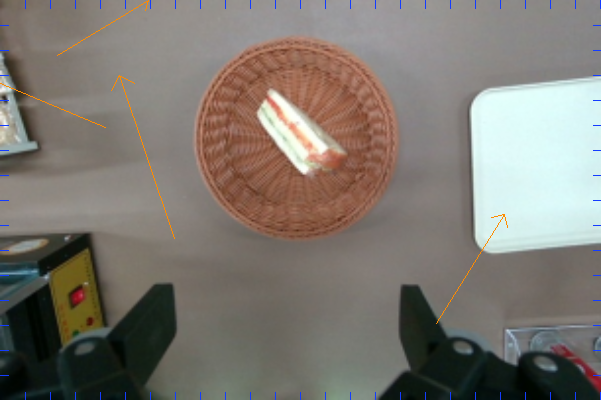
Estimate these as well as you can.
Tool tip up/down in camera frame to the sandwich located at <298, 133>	up
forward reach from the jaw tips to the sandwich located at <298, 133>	35.1 centimeters
